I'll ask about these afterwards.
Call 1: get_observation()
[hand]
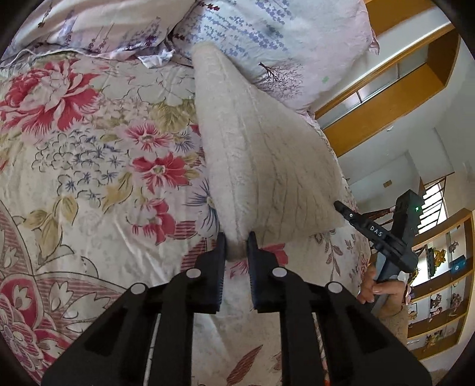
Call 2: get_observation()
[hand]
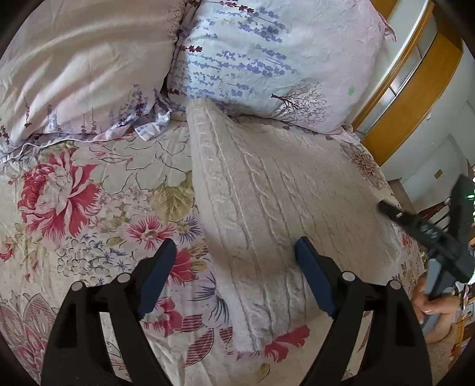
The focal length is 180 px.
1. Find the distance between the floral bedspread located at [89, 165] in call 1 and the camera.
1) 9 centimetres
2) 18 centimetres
1
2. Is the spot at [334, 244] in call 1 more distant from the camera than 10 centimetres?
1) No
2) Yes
2
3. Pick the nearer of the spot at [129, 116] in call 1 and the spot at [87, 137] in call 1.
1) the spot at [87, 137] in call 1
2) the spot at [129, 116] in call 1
1
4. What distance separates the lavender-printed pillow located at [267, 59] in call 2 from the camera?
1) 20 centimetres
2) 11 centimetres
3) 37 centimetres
1
